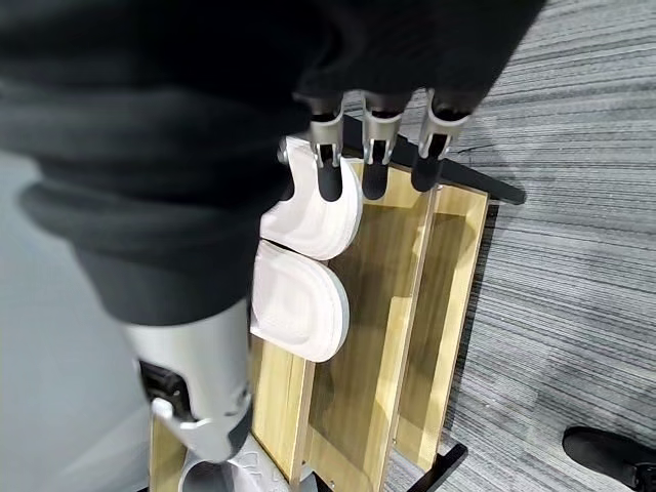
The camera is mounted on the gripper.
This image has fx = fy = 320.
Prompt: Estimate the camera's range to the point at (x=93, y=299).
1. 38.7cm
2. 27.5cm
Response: 1. 38.7cm

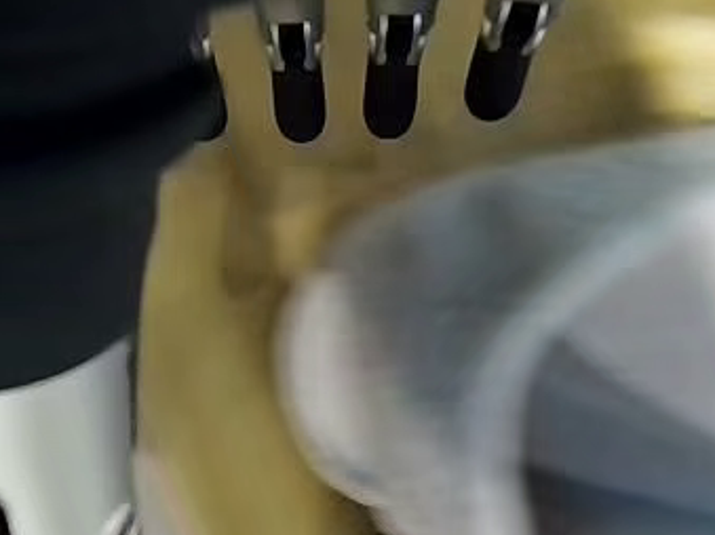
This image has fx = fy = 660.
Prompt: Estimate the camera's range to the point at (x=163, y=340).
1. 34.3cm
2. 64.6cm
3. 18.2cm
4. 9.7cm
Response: 3. 18.2cm

